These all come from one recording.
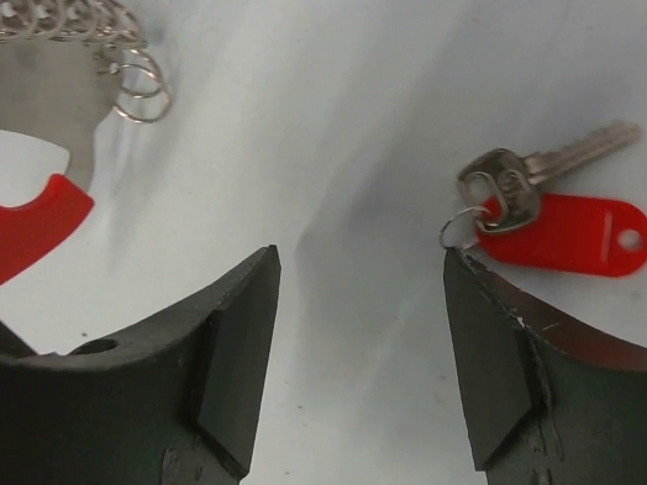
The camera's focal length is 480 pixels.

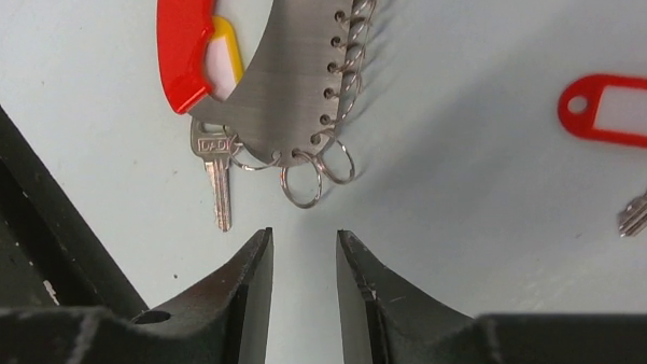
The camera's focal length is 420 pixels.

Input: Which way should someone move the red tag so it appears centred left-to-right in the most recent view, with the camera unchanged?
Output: left
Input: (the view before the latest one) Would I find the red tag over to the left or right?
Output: right
